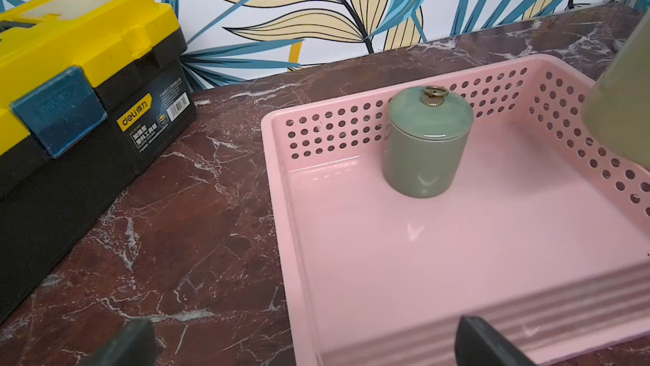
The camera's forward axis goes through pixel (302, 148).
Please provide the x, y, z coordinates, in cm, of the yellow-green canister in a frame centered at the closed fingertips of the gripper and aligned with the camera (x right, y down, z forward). (11.7, -8.1, 20.3)
